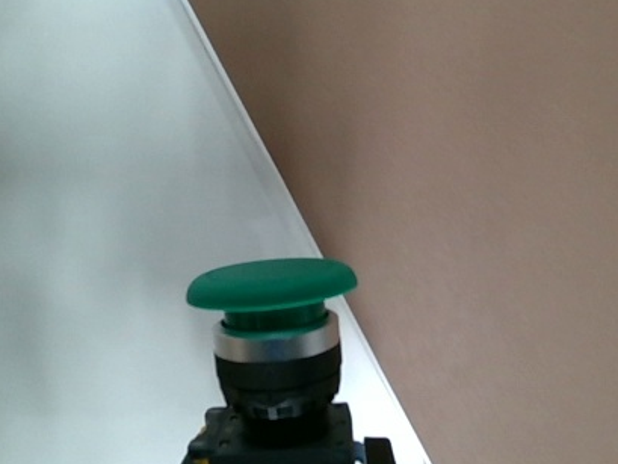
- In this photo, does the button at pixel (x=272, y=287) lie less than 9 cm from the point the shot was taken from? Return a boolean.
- false
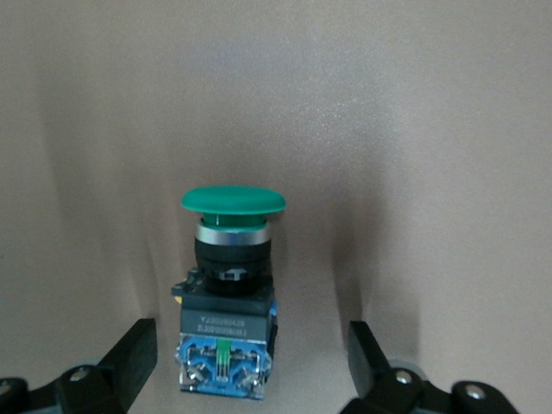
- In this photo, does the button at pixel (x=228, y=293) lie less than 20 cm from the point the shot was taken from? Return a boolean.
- true
